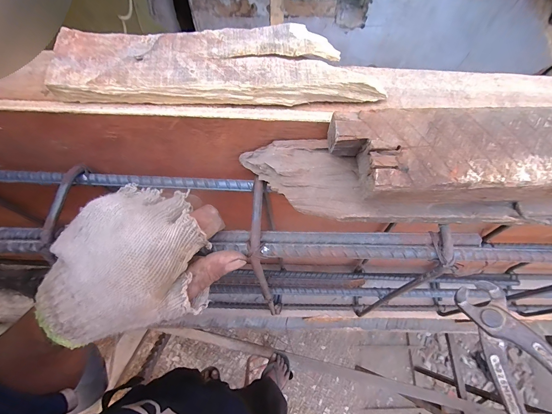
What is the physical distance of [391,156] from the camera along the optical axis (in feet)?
0.61

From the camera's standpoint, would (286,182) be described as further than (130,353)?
No

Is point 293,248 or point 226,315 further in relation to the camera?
point 226,315

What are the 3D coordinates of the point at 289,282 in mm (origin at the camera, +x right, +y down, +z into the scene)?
(19, 105, 384)

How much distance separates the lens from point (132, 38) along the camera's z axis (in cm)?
21.7

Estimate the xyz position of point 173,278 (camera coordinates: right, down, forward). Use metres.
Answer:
(-0.075, 0.053, 0.204)

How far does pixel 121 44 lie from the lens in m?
0.21

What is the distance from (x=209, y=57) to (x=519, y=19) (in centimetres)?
137.0

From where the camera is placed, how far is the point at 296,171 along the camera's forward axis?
0.755ft

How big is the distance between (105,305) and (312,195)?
0.17 metres

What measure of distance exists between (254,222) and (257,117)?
0.08 meters

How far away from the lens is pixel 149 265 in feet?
0.62

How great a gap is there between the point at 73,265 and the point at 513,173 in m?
0.30

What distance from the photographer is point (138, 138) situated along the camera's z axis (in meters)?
0.24

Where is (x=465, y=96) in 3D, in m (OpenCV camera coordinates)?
(0.162, -0.094, 0.238)

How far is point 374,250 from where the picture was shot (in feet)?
0.77

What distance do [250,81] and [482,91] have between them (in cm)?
20.0

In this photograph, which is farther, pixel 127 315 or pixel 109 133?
pixel 109 133

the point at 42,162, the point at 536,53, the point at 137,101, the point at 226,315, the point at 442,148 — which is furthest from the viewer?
the point at 536,53

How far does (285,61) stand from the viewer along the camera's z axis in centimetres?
21.3

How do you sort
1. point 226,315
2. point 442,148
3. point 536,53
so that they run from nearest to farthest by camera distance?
1. point 442,148
2. point 226,315
3. point 536,53

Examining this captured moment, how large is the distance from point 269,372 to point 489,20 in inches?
63.78

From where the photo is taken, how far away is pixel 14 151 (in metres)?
0.27
